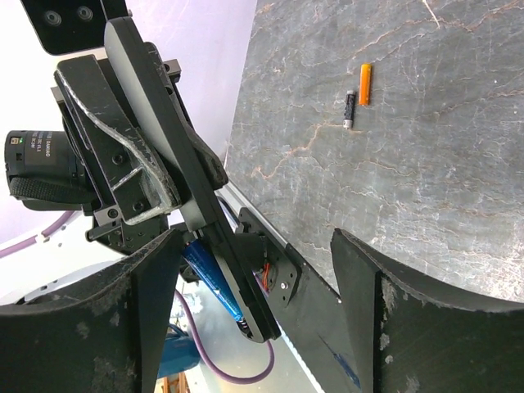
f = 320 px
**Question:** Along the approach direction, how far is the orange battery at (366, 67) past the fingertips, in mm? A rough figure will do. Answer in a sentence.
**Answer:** The orange battery at (366, 67) is 241 millimetres ahead.

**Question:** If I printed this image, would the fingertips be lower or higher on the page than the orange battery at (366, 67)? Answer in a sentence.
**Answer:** In the image, the fingertips appear lower than the orange battery at (366, 67).

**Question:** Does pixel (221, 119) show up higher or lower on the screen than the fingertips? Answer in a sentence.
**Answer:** In the image, pixel (221, 119) appears higher than the fingertips.

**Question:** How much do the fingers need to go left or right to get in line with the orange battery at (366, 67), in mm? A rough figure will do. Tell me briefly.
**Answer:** 119 millimetres right, more or less.

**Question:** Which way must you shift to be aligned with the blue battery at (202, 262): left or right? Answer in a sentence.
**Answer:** It's left for the blue battery at (202, 262).

